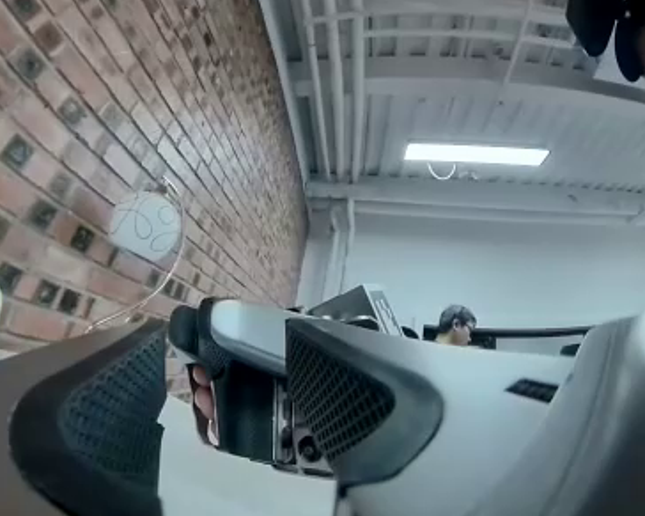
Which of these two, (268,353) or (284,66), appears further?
(284,66)

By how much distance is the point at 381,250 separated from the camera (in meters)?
3.30

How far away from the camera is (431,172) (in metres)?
3.10

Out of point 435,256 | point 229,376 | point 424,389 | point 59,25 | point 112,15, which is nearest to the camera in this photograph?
point 424,389

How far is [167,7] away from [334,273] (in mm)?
2808

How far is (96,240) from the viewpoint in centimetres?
40.1

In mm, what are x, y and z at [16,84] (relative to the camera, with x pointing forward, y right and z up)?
(154, -418, 225)

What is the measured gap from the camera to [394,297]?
10.417ft

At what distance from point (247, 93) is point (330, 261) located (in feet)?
7.43

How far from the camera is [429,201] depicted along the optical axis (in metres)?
2.98

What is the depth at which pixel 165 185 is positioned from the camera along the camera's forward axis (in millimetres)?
579

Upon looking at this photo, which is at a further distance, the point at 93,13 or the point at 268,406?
the point at 93,13

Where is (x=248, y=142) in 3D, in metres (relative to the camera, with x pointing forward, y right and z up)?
(1.092, -0.312, 0.514)

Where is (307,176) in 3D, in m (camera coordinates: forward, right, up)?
(2.814, -0.135, 0.862)

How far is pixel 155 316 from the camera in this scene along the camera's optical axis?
2.128 ft

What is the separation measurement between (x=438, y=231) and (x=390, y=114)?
1.58 meters

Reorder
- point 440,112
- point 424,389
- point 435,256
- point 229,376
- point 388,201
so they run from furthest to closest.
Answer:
point 435,256 > point 388,201 > point 440,112 > point 229,376 > point 424,389

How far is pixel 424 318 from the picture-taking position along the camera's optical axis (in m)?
3.13

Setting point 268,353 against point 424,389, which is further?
point 268,353

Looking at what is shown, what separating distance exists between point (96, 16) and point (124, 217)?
0.40 m

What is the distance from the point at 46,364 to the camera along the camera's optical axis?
0.04 m

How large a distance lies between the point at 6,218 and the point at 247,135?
1007 mm

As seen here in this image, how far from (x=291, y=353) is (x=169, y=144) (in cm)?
66.2
